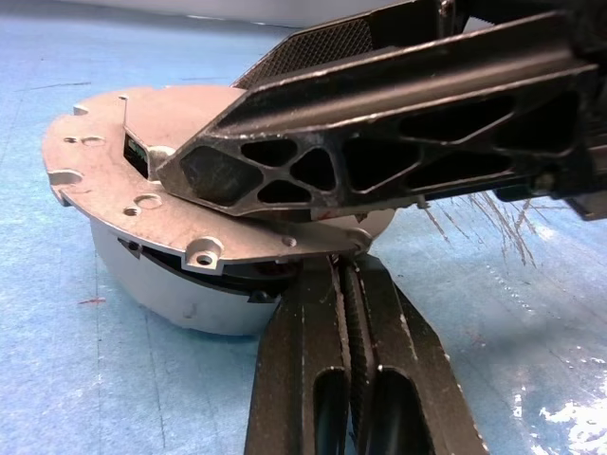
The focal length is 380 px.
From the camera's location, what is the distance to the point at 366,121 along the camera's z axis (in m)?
0.06

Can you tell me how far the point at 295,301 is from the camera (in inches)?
2.87

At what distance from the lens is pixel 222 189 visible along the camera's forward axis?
0.08 m

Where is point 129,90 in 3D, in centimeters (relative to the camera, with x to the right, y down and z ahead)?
(-5.6, -4.4, 12.0)

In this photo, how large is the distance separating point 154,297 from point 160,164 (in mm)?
38

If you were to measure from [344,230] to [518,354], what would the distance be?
8.9 cm

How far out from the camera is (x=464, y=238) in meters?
0.18

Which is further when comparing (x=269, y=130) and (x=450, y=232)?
(x=450, y=232)

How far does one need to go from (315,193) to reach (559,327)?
0.437 feet

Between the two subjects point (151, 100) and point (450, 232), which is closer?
point (151, 100)

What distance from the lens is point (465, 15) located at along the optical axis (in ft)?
0.31

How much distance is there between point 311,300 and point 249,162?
28 millimetres

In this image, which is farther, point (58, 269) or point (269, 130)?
point (58, 269)

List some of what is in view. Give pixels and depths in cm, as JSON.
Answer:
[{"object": "housing", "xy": [181, 295], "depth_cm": 9.5}]

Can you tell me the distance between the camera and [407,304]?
0.07m

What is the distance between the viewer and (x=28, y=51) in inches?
12.41

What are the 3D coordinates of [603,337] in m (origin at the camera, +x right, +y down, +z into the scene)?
(0.117, 0.044, 0.144)

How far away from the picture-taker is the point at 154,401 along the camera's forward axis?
0.324 feet
